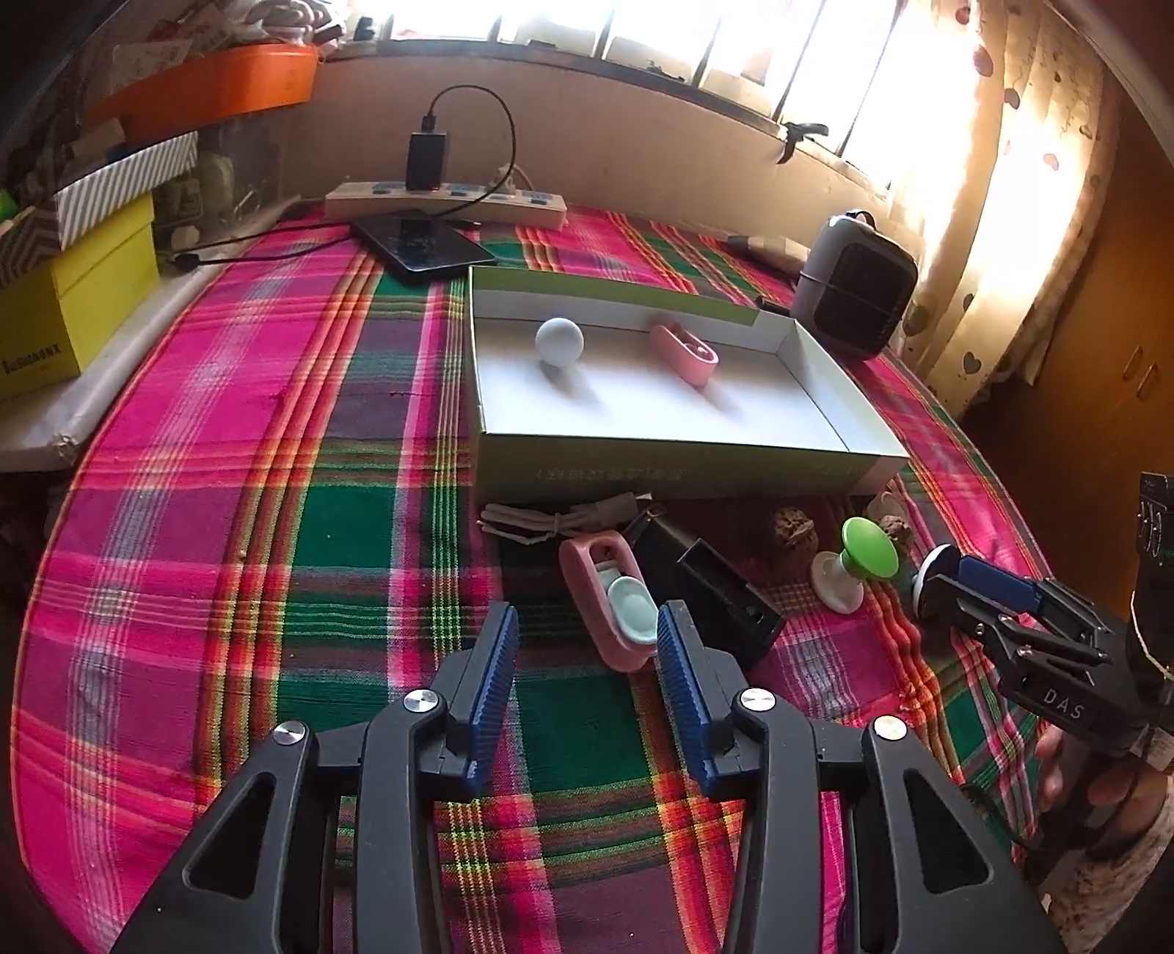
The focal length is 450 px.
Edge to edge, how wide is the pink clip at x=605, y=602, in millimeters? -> 24 mm
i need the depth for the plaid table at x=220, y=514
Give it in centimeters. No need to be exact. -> 13 cm
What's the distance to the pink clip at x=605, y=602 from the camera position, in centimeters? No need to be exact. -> 13 cm
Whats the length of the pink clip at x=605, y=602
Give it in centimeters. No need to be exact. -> 5 cm
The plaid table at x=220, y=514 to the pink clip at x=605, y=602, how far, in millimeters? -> 151 mm
